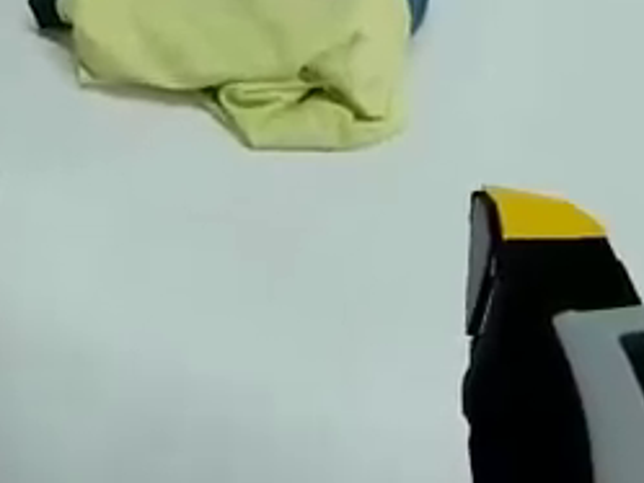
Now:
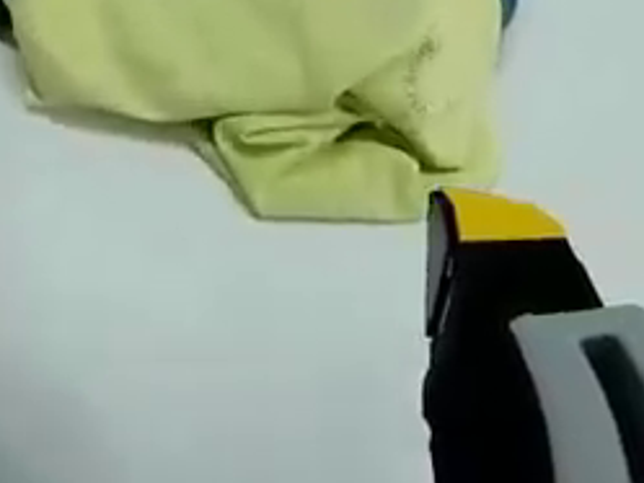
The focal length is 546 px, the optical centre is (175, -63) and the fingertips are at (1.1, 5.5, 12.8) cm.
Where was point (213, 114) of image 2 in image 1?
[217, 83]
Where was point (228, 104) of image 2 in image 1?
[227, 76]
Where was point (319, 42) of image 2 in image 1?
[284, 35]
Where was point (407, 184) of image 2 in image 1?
[347, 126]
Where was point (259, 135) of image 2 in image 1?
[249, 94]
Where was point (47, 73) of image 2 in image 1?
[101, 60]
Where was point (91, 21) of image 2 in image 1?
[128, 23]
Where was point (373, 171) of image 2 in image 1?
[325, 118]
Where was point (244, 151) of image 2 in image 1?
[239, 105]
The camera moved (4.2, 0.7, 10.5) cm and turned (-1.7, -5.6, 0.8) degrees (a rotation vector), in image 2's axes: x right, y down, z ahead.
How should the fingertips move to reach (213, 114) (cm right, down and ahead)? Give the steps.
Match in image 1: (217, 83)
Lens distortion: small
With the camera's turn undone = (217, 83) rotated by (1.7, 5.6, -0.8) degrees = (273, 67)
Disparity in x = 273 - 213 = 60 px
Pixels from centre = 273 - 175 = 98 px
Depth = (focal length * move right - pixels from centre * move ahead) / disparity = (546 * 4.2 - 98 * 10.5) / 60 = (2293.2 - 1029) / 60 = 1264.2 / 60 = 21.1 cm
Right of the camera ~ 1.5 cm
Down from the camera ~ 7.1 cm
Offset = (right, down, depth) - fingertips = (1.5, 7.1, 21.1) - (1.1, 5.5, 12.8) = (0.4, 1.6, 8.3) cm
Would the fingertips close on that exact spot? no
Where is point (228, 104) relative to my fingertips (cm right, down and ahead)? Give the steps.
Match in image 1: (227, 76)
Lens distortion: small
With the camera's turn undone = (227, 76) rotated by (1.7, 5.6, -0.8) degrees = (283, 60)
Disparity in x = 283 - 228 = 55 px
Pixels from centre = 283 - 175 = 108 px
Depth = (focal length * move right - pixels from centre * move ahead) / disparity = (546 * 4.2 - 108 * 10.5) / 55 = (2293.2 - 1134) / 55 = 1159.2 / 55 = 21.1 cm
Right of the camera ~ 2.1 cm
Down from the camera ~ 6.7 cm
Offset = (right, down, depth) - fingertips = (2.1, 6.7, 21.1) - (1.1, 5.5, 12.8) = (1.0, 1.2, 8.3) cm
Would the fingertips close on that exact spot? no
